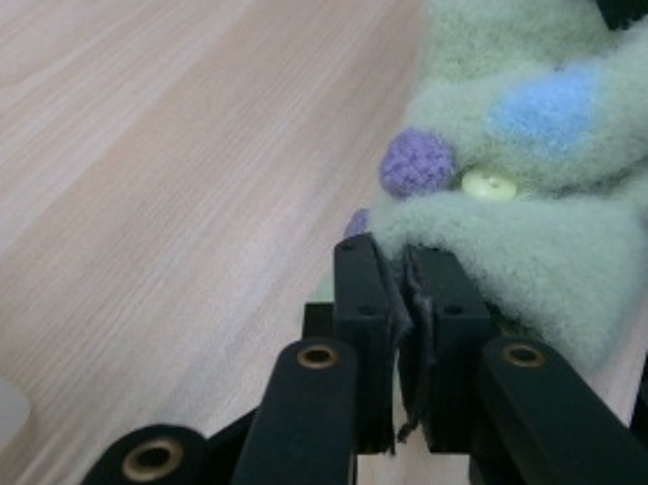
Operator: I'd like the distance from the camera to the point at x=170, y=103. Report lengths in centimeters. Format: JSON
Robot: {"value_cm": 19.6}
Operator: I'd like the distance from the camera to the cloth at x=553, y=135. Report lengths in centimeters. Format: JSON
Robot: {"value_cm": 10.4}
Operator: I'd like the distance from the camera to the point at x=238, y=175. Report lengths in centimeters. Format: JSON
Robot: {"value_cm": 17.9}
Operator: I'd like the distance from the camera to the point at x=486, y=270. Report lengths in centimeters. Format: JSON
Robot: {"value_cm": 8.8}
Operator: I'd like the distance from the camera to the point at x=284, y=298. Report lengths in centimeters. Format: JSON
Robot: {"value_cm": 15.6}
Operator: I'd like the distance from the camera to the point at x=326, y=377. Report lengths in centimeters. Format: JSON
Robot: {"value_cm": 6.5}
